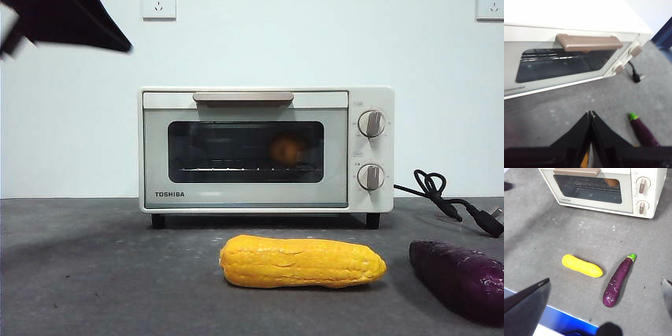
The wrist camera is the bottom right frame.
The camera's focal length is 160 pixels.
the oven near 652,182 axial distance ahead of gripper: 12.1in
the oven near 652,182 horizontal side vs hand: right
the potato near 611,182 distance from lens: 17.1in
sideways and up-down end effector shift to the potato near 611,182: right by 0.6in / up by 3.6in
